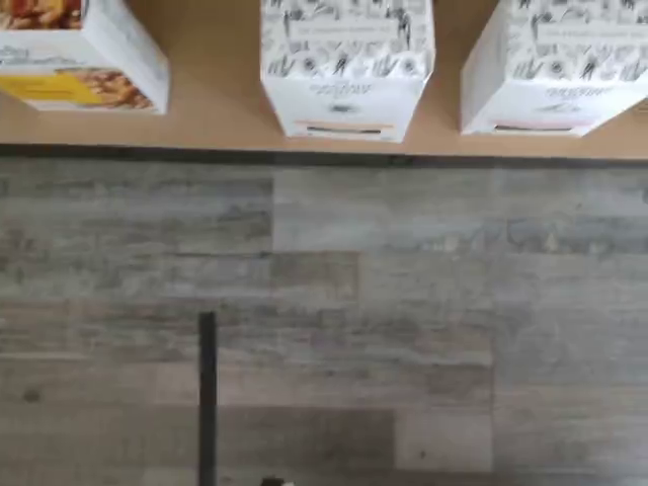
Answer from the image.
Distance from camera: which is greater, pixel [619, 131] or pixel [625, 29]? pixel [619, 131]
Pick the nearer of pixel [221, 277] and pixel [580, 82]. pixel [580, 82]
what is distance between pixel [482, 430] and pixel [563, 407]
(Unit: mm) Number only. 91
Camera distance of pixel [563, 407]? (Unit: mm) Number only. 664
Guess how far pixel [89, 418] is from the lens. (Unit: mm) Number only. 682
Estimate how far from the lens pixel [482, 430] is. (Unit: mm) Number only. 665
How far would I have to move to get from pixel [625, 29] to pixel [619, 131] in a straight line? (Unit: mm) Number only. 199
